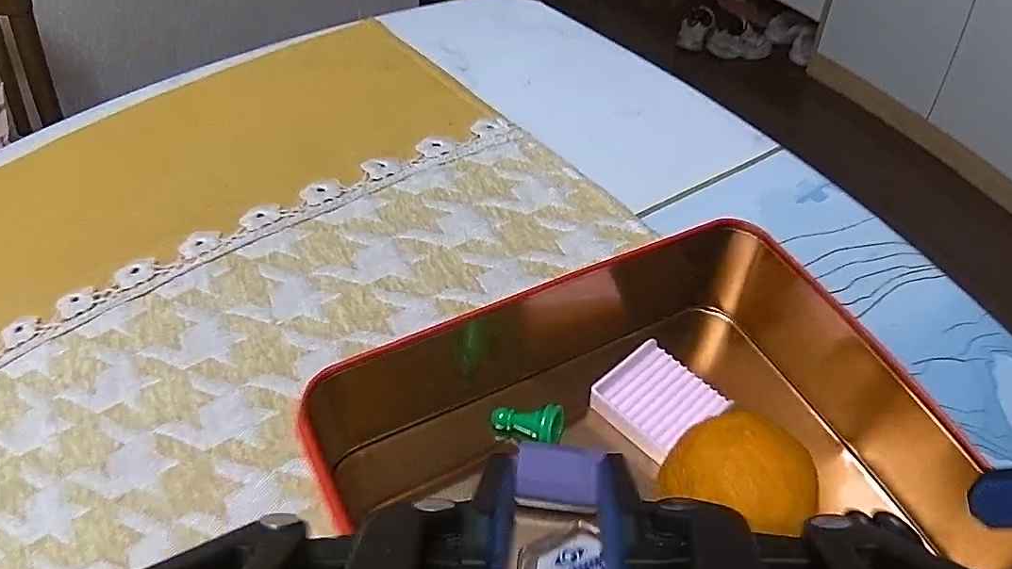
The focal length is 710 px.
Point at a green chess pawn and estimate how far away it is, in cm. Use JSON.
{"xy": [529, 421], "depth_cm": 25.0}
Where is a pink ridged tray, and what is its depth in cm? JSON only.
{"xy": [660, 397], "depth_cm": 26.8}
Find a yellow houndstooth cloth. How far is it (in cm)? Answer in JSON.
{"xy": [185, 315], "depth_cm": 29.1}
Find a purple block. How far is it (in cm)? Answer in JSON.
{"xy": [556, 473], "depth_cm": 23.2}
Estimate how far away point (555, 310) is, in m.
0.248
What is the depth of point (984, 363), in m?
0.313
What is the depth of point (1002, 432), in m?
0.285
